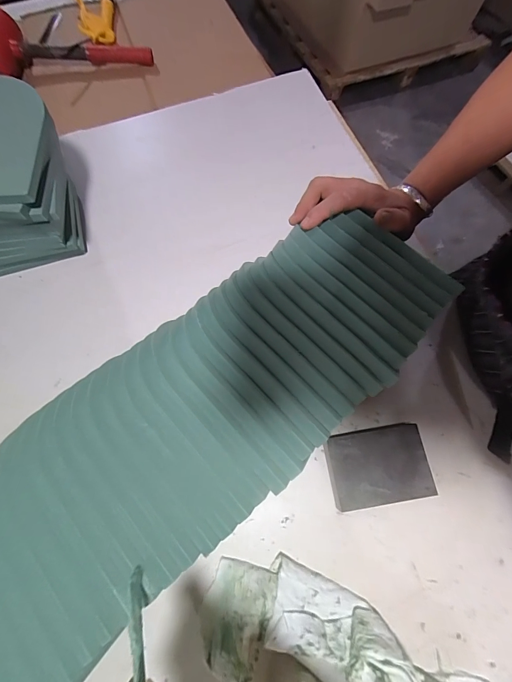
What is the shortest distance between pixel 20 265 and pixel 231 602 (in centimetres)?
45.5

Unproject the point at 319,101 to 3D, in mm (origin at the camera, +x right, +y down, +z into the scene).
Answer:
(112, -428, 517)

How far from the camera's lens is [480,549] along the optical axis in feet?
1.10

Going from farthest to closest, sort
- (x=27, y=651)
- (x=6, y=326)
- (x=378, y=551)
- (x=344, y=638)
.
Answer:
(x=6, y=326) > (x=378, y=551) > (x=344, y=638) > (x=27, y=651)

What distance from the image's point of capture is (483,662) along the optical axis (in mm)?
313

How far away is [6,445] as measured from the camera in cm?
26.1

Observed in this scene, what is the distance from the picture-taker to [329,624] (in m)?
0.30

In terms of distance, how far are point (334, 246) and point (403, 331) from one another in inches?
3.97

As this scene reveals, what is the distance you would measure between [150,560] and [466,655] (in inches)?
12.43

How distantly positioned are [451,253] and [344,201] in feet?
5.64

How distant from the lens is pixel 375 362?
10.29 inches

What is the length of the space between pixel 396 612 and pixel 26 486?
1.144 feet

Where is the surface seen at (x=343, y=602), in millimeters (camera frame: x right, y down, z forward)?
(81, 241, 311)

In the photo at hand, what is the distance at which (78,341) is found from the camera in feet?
1.25

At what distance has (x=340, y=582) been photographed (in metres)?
0.32

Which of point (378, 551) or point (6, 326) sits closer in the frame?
point (378, 551)

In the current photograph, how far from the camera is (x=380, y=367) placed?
0.851 feet

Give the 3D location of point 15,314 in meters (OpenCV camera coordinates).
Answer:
(-0.309, -0.037, 0.389)

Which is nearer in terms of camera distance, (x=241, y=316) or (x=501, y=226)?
(x=241, y=316)

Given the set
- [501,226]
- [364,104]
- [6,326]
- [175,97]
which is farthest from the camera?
[364,104]

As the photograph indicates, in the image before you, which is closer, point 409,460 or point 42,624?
point 42,624

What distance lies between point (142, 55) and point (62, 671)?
2.673ft

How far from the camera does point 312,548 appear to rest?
332 mm
